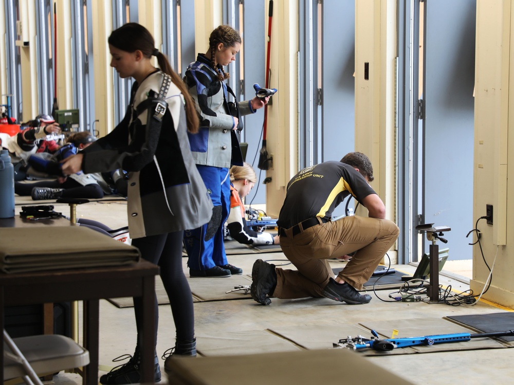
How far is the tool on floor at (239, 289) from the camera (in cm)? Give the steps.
Edges: (225, 292), (249, 292)
Real size: about 14.0 cm
Size in pixels = 249 - 225 = 24 px
Focal length: about 1430 px
Distance from the camera = focal length * real size / size in pixels = 1430 * 14.0 / 24 = 834.2 cm
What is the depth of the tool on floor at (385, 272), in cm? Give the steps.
Edges: (372, 274), (395, 271)
Real size: about 15.8 cm
Size in pixels = sqrt((395 - 372)^2 + (274 - 271)^2) = 23 px
Distance from the camera = focal length * real size / size in pixels = 1430 * 15.8 / 23 = 982.3 cm
